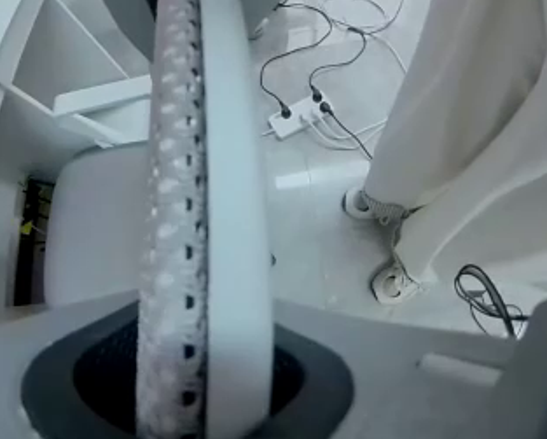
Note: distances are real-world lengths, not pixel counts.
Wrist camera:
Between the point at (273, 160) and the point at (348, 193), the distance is 27.1 centimeters.
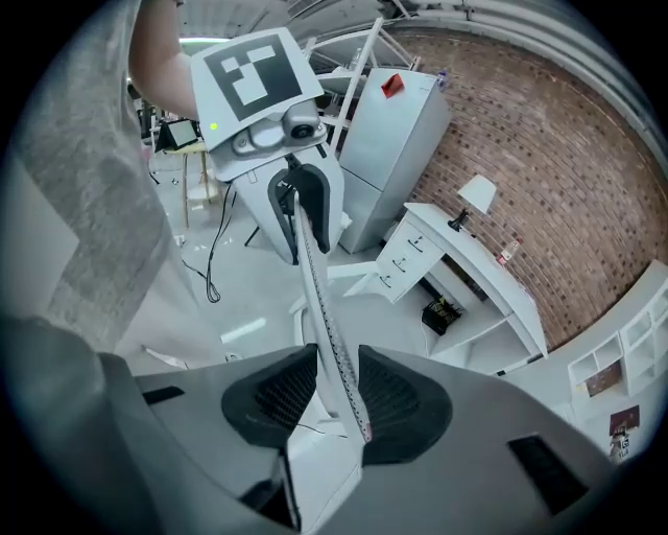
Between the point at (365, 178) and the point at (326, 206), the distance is 114.2 centimeters.
